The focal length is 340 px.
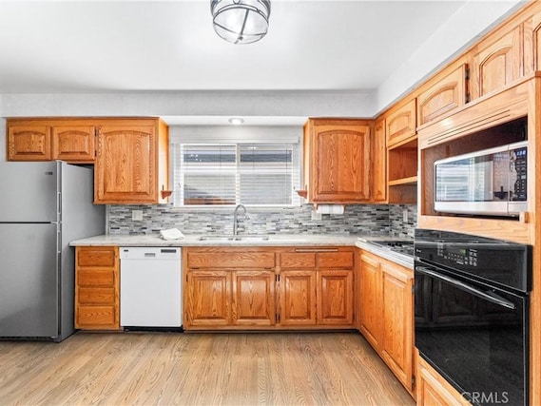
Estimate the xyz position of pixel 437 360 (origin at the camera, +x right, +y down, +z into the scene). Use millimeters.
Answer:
(732, 692, 1523)

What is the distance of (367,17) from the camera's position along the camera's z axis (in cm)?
206

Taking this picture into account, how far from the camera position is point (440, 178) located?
5.01 ft

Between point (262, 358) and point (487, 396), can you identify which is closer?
point (487, 396)

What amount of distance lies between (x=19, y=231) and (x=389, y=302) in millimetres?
3118

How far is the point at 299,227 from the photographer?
12.6 feet

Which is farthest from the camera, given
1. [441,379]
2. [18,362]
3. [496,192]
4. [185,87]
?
[185,87]

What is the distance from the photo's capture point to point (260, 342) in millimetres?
2979

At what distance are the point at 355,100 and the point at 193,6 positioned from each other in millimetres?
2045

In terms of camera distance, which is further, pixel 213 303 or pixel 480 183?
pixel 213 303

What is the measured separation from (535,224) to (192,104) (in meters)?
3.06

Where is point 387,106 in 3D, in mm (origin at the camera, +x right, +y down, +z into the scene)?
(1053, -868, 3121)

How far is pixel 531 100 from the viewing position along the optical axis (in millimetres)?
1006

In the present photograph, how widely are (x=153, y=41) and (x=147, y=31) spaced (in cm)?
13

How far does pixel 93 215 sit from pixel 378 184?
294 centimetres

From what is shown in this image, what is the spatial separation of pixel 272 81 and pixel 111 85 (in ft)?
4.90

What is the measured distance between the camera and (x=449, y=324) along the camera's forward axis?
1.46m

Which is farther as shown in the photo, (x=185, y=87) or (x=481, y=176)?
(x=185, y=87)

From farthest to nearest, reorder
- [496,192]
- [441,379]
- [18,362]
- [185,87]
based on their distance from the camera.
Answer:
[185,87] > [18,362] > [441,379] > [496,192]

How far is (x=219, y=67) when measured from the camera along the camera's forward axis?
2.75 m

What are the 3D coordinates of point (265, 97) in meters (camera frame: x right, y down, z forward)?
(-0.05, -1.07, 3.45)

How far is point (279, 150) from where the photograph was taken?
3883 mm

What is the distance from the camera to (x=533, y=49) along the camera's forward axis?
4.96 ft
